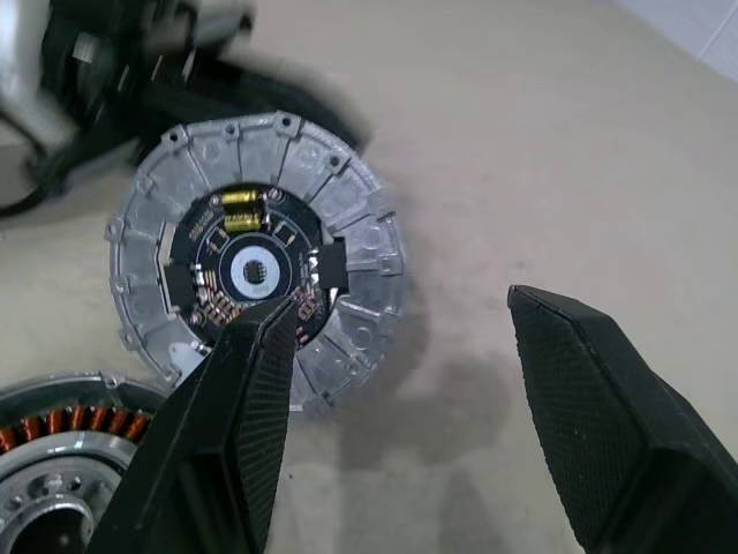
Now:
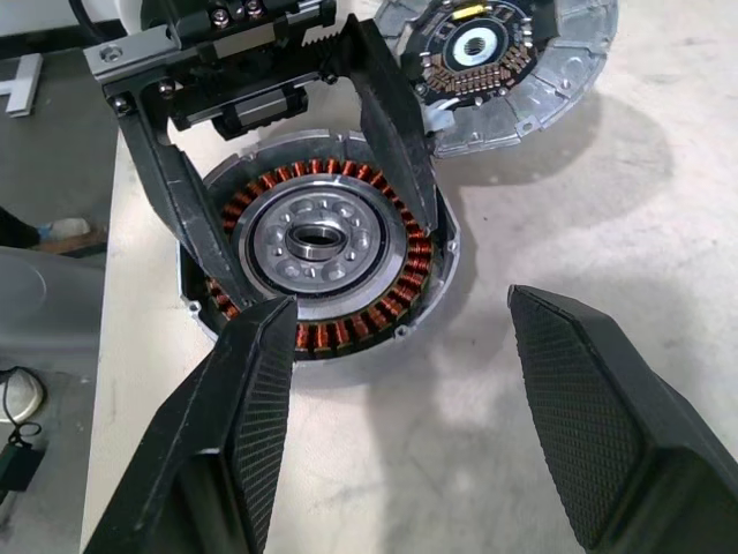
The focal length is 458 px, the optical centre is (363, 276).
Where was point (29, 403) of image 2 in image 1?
out of view
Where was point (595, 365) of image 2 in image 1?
on the gripper
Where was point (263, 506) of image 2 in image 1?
on the gripper
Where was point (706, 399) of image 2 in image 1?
out of view
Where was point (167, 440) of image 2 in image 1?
on the gripper
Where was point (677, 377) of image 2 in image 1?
out of view
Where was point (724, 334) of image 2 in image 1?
out of view
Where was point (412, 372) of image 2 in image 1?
out of view
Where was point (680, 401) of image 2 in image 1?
on the gripper
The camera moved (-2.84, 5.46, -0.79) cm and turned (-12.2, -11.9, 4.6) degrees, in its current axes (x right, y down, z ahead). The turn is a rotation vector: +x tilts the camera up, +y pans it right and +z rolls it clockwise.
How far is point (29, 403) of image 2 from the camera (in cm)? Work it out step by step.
Same point in image 1: out of view, so can't triangulate
Depth by eye ~ 80.8 cm
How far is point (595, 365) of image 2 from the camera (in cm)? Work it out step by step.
Same point in image 1: it moves with the camera, so can't triangulate
Depth by eye ~ 6.9 cm
